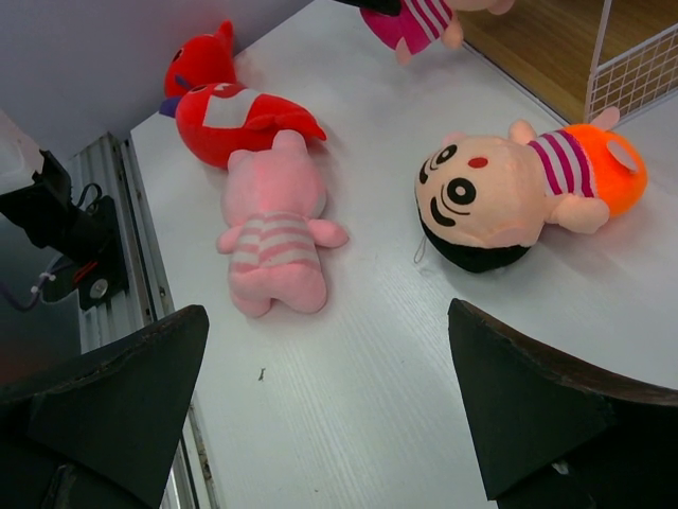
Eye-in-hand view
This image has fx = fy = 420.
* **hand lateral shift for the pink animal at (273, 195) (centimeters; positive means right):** -6.0
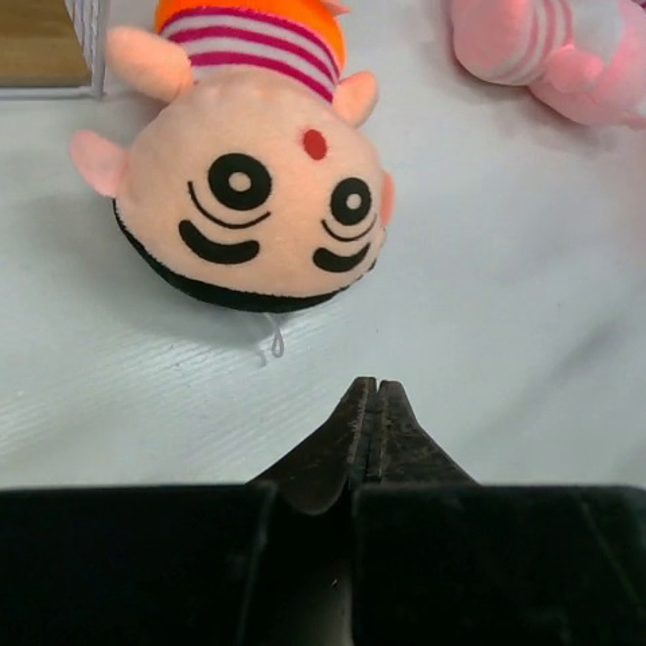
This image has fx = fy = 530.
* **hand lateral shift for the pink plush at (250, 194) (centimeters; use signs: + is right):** -4.9
